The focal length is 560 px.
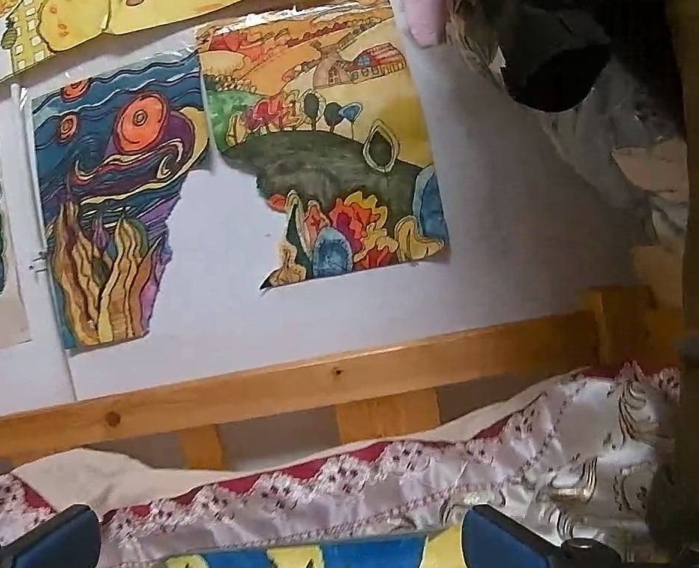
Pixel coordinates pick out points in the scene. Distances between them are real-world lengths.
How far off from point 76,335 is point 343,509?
44.0cm

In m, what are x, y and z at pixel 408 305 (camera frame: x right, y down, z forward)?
(0.073, 0.025, 0.698)

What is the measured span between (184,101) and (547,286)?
523 millimetres

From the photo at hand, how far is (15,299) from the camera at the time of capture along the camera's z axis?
70.2 centimetres

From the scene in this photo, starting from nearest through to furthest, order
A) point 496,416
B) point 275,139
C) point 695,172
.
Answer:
point 695,172 < point 496,416 < point 275,139

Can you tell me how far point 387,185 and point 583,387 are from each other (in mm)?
342

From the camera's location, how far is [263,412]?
2.093 ft

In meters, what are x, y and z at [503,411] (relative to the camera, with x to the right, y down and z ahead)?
(0.169, 0.133, 0.582)

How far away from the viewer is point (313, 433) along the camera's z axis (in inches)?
25.21

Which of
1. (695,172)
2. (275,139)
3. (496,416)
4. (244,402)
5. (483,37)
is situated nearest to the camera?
(695,172)

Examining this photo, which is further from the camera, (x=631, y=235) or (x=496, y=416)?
(x=631, y=235)

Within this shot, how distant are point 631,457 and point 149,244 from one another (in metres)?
0.603

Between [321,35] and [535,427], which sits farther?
[321,35]

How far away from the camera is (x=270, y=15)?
2.256 ft

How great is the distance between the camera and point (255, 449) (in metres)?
0.641

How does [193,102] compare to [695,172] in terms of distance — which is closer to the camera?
[695,172]

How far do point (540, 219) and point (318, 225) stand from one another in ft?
0.924

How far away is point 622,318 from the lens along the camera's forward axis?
1.969 ft

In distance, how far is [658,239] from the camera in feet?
1.495

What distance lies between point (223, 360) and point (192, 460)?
13.5 cm

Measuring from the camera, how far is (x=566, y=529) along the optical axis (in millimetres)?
371

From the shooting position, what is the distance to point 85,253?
70.1cm

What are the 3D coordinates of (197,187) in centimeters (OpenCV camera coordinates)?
(-19.1, -12.8, 69.8)
